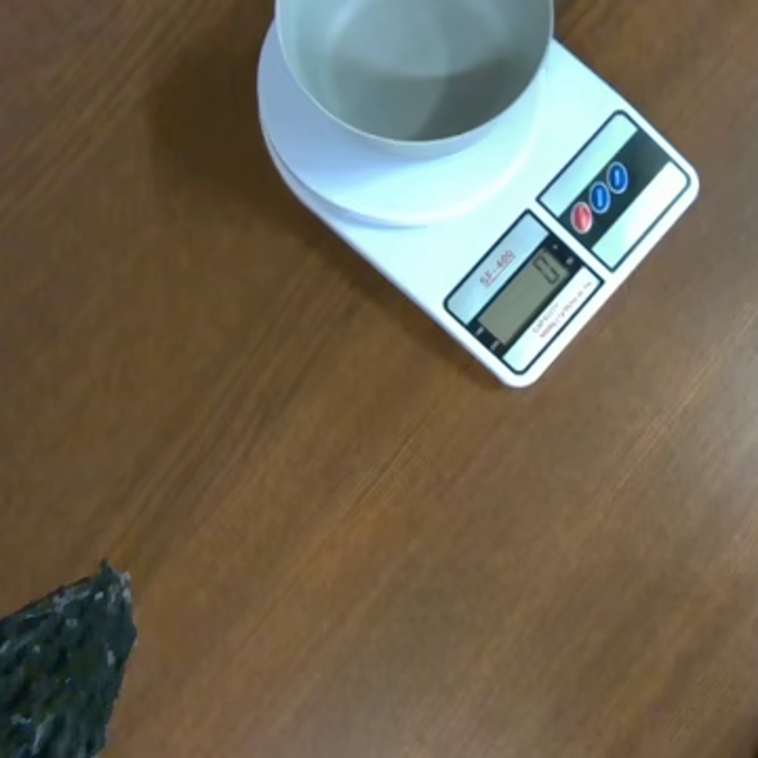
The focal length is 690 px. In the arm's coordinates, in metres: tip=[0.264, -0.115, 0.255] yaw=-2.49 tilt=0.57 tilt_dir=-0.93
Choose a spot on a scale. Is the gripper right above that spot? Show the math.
Scale: at (510, 228)
Spot straight below the gripper: (456, 499)
Gap right in the image ~ 0.027 m
Gap up in the image ~ 0.138 m
Image right, in the arm's axes = (cos(yaw), sin(yaw)) = (cos(-2.49), sin(-2.49)) = (-0.795, -0.606)
Image up, in the arm's axes = (-sin(yaw), cos(yaw)) = (0.606, -0.795)
Move = gap right * image right + gap up * image up = 0.027 * (-0.795, -0.606) + 0.138 * (0.606, -0.795) = (0.062, -0.126) m
New position = tip + move = (0.264, -0.115) + (0.062, -0.126) = (0.326, -0.241) m
Length of the move = sqrt(0.062**2 + (-0.126)**2) = 0.140 m
Lined up (within 0.02 m)? 0.140 >= 0.02, so no
